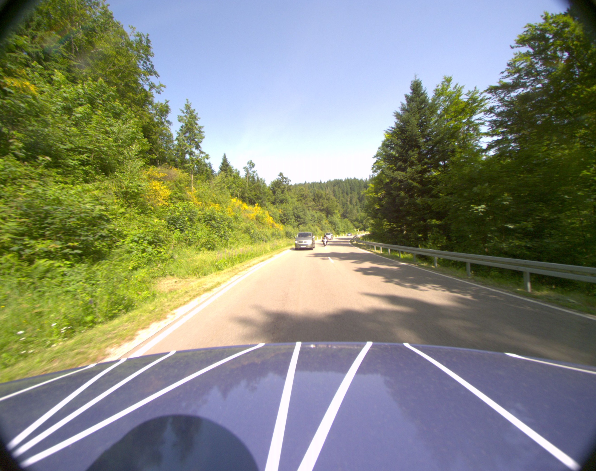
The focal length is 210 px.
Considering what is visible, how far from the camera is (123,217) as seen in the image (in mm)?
10662

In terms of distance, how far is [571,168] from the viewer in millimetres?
9726

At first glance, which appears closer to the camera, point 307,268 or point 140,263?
point 140,263

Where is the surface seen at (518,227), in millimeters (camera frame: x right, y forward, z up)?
(9721, 9293, 473)

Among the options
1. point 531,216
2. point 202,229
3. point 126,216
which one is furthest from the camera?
point 202,229

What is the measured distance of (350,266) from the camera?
10.9 meters

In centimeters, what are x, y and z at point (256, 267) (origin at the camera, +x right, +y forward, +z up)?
(-229, 1134, -159)

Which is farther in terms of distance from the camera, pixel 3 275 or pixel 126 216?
pixel 126 216

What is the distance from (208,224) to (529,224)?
19975 mm

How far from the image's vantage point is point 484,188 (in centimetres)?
875

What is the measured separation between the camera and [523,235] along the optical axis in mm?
8911

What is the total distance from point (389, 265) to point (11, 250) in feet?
44.5

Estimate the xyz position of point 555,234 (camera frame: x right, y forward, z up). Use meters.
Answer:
(10.62, 8.68, 0.16)

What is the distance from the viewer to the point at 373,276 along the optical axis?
8358mm

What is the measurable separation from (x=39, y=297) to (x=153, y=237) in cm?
463

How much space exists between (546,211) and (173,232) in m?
18.6

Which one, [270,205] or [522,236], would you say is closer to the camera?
[522,236]

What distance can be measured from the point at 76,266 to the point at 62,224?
4.26 ft

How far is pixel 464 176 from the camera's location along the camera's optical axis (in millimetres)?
9749

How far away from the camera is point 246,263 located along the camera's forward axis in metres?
14.1

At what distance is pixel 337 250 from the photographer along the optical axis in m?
21.6

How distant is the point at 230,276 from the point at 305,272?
325 cm

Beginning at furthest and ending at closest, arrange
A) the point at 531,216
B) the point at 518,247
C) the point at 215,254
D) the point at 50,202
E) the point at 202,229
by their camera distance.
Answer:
1. the point at 202,229
2. the point at 215,254
3. the point at 531,216
4. the point at 518,247
5. the point at 50,202
